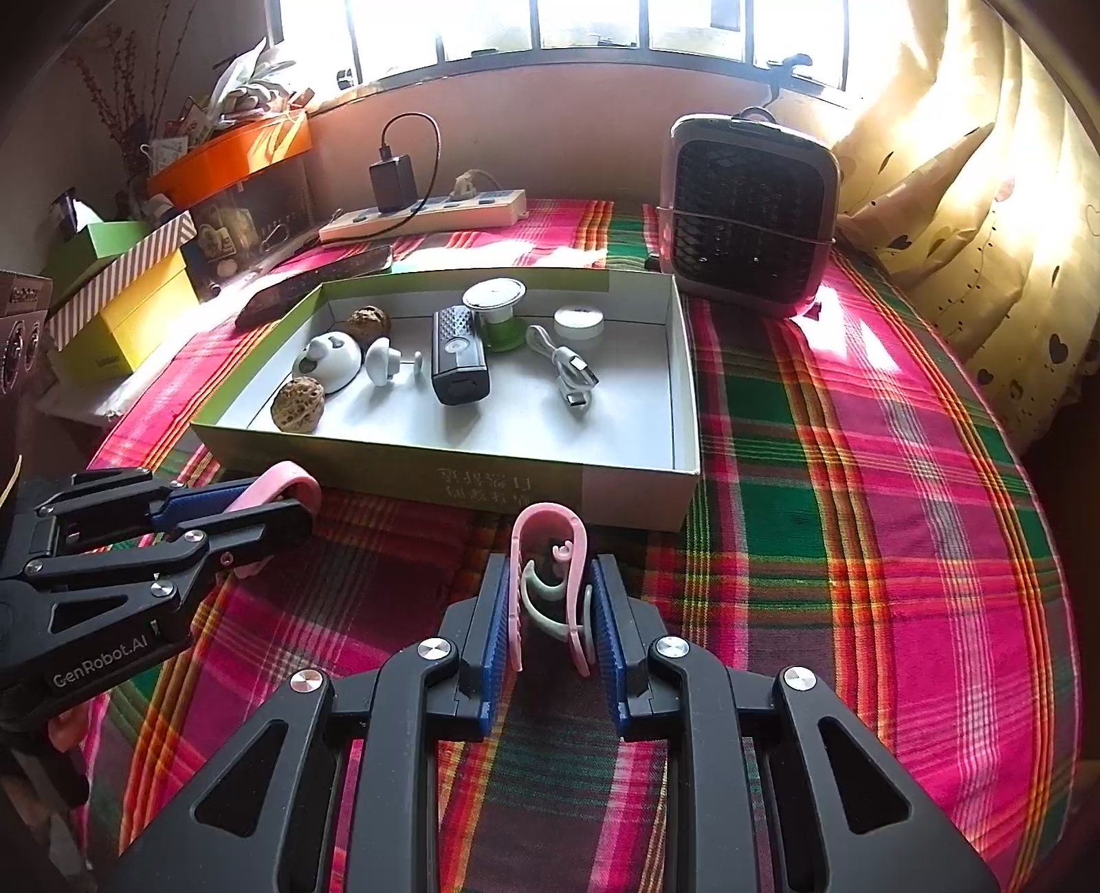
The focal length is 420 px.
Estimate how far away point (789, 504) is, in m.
0.16
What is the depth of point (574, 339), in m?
0.21
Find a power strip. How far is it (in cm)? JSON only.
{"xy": [490, 209], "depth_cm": 37.8}
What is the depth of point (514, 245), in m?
0.34
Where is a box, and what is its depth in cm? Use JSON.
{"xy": [643, 398], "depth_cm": 19.8}
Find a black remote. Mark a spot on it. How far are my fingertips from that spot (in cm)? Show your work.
Where the fingertips would meet: pixel (549, 578), depth ≈ 12.9 cm
Black remote: pixel (460, 373), depth ≈ 18.8 cm
Forward = object depth - fingertip depth = 18.8 - 12.9 = 5.9 cm
Right of the fingertips ≈ -4.0 cm
Down from the fingertips ≈ -7.7 cm
Distance = sqrt(forward^2 + right^2 + down^2) = sqrt(5.9^2 + (-4.0)^2 + (-7.7)^2) = 10.5 cm
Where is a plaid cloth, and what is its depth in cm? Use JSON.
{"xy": [865, 534], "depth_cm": 14.2}
